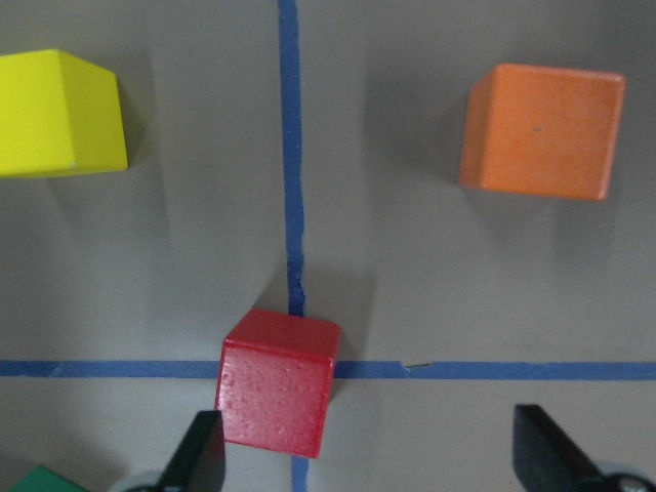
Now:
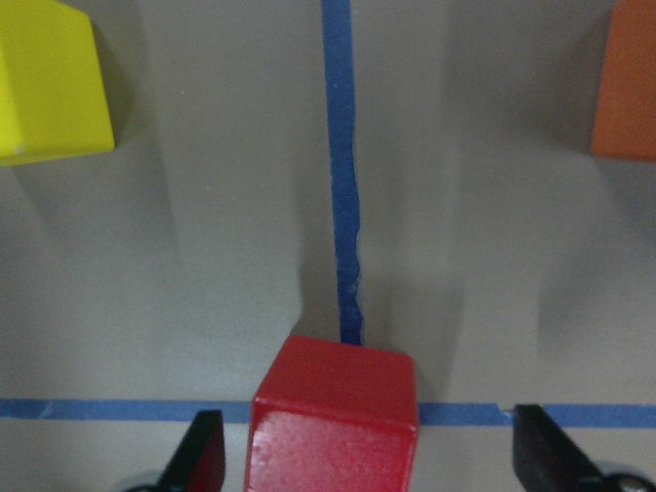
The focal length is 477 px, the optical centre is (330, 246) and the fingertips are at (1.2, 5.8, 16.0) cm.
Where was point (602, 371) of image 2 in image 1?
[472, 337]
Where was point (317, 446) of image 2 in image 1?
[266, 373]
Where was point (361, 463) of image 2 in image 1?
[296, 385]
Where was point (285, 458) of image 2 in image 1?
[244, 382]
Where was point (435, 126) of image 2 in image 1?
[356, 162]
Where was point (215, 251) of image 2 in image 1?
[198, 246]
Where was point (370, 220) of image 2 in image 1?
[311, 226]
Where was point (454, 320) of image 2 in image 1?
[369, 299]
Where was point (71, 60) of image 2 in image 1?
[103, 106]
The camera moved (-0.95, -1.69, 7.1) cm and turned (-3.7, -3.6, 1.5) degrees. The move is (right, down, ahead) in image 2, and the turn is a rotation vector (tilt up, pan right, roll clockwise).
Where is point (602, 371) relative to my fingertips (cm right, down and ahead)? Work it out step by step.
Same point in image 1: (472, 337)
Lens distortion: small
Without the rotation = (472, 337) rotated by (3.7, 3.6, -1.5) degrees = (506, 303)
Shift in x = 506 - 602 = -96 px
Pixels from centre = 506 - 330 = 176 px
Depth = (focal length · move right - pixels from centre · move ahead) / shift = (477 · (-0.95) - 176 · 7.1) / (-96) = (-453.15 - 1249.6) / (-96) = -1702.75 / (-96) = 17.7 cm
Right of the camera = (x - centre x) · depth / focal length = (602 - 330) · 17.7 / 477 = 10.1 cm
Down from the camera = (y - centre y) · depth / focal length = (371 - 246) · 17.7 / 477 = 4.6 cm
From the fingertips = (right, down, depth) - fingertips = (10.1, 4.6, 17.7) - (1.2, 5.8, 16.0) = (8.9, -1.2, 1.7) cm
Would the fingertips close on that exact spot? no
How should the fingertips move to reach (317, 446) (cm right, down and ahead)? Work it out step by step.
Same point in image 1: (266, 373)
Lens distortion: small
Without the rotation = (266, 373) rotated by (3.7, 3.6, -1.5) degrees = (300, 341)
Shift in y = 341 - 446 = -105 px
Pixels from centre = 341 - 246 = 95 px
Depth = (focal length · move down - pixels from centre · move ahead) / shift = (477 · (-1.69) - 95 · 7.1) / (-105) = (-806.13 - 674.5) / (-105) = -1480.63 / (-105) = 14.1 cm
Right of the camera = (x - centre x) · depth / focal length = (317 - 330) · 14.1 / 477 = -0.4 cm
Down from the camera = (y - centre y) · depth / focal length = (446 - 246) · 14.1 / 477 = 5.9 cm
From the fingertips = (right, down, depth) - fingertips = (-0.4, 5.9, 14.1) - (1.2, 5.8, 16.0) = (-1.6, 0.1, -1.9) cm
Would the fingertips close on that exact spot? yes
